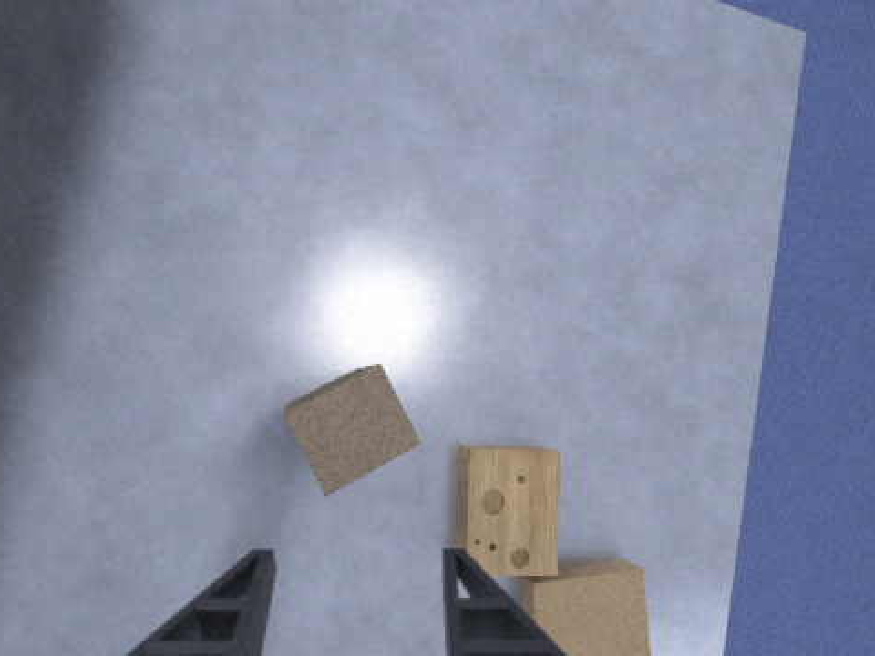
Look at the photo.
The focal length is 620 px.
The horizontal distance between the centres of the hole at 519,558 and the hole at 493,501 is 6 centimetres.
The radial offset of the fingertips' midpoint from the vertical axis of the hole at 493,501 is 20 centimetres.
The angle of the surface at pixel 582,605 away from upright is 90 deg.
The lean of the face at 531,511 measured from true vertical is 90 deg.
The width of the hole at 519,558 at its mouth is 2 centimetres.
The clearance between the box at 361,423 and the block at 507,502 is 8 centimetres.
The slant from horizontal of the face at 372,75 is 0 deg.
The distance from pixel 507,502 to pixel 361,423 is 23 centimetres.
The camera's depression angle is 76 deg.
